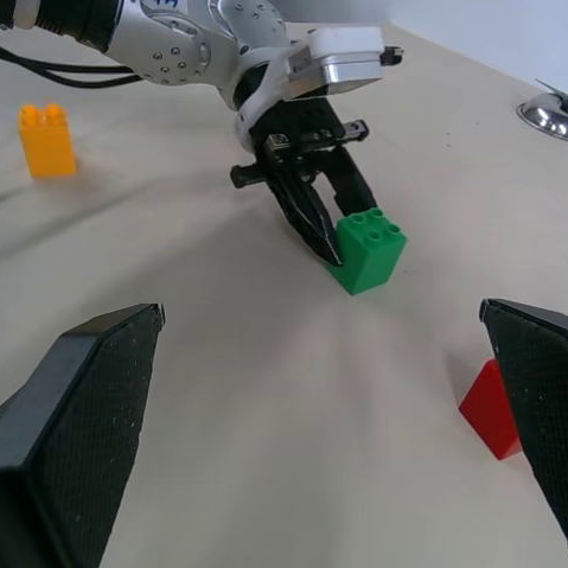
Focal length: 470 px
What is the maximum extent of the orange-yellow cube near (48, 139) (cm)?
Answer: It measures roughly 4.6 cm.
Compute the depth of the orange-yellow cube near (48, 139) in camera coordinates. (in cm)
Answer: About 31.2 cm from the camera.
